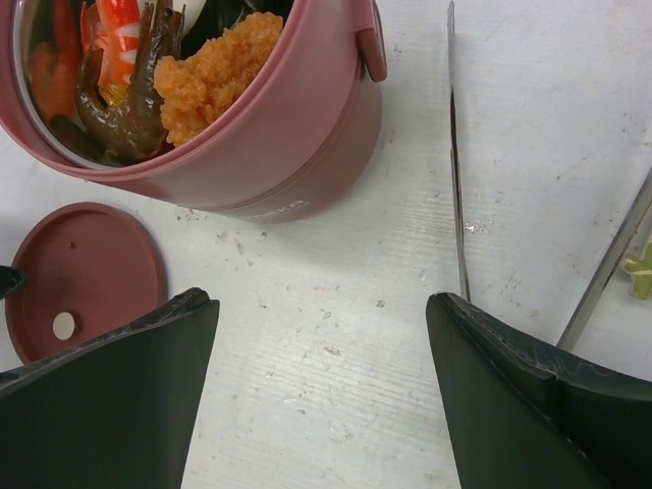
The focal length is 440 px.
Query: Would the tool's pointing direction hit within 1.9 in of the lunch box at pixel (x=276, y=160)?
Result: Yes
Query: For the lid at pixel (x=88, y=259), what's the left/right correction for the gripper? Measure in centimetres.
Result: 19 cm to the left
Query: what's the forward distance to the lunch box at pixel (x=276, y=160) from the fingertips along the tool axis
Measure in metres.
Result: 0.06 m
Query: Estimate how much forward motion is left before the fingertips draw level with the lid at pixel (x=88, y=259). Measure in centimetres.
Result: 13 cm
